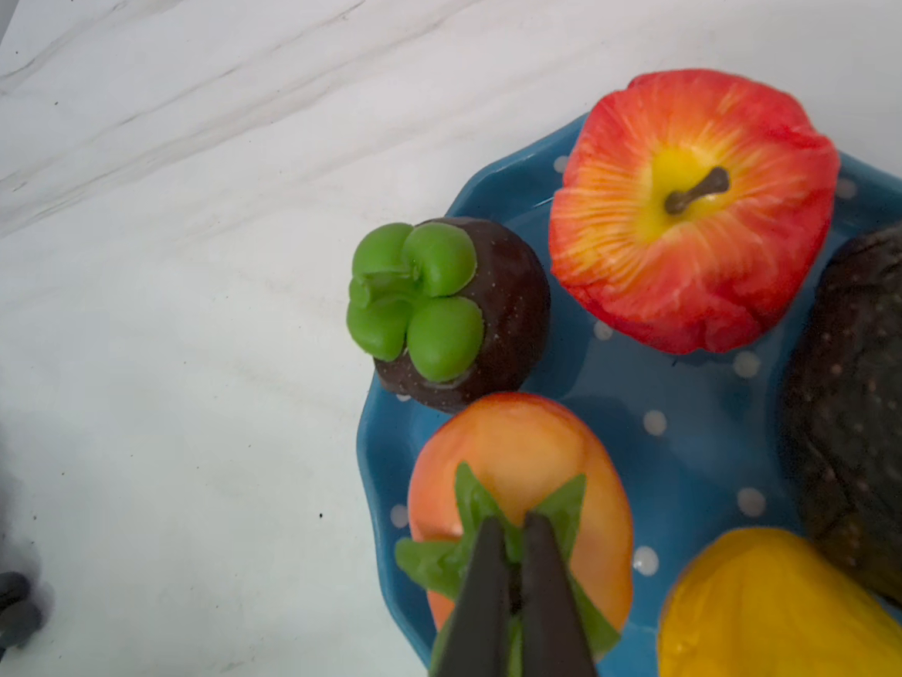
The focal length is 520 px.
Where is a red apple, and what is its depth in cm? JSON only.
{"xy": [692, 211], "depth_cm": 11.2}
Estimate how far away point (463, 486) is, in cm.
10.0
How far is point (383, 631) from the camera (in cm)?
19.6
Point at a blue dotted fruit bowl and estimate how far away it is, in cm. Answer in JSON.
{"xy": [694, 459], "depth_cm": 16.0}
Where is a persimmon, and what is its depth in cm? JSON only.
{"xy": [518, 450], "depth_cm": 11.0}
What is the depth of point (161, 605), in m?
0.238
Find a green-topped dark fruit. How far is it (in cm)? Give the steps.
Position in the image: (445, 307)
Edges: (348, 308), (548, 320)
Apparent size = √((548 − 348)² + (320 − 308)²) = 200 px
True size ≈ 5.8 cm
Depth = focal length × true size / apparent size = 520 × 5.8 / 200 = 15.1 cm
